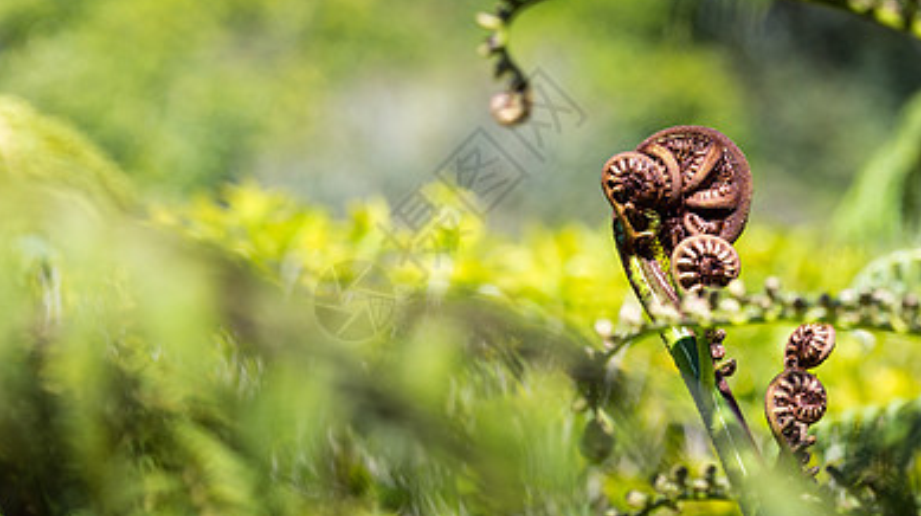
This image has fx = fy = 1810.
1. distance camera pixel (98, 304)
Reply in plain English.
Somewhere near 31.4 inches.
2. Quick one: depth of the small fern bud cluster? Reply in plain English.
Estimated at 25.8 inches.
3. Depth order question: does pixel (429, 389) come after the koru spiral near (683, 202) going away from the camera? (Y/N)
Y.
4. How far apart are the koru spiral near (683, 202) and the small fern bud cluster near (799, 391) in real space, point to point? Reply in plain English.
Roughly 3.2 inches.
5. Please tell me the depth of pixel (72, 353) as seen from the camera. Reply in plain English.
That's 30.3 inches.
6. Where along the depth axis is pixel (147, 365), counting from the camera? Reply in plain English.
I'd say 30.8 inches.
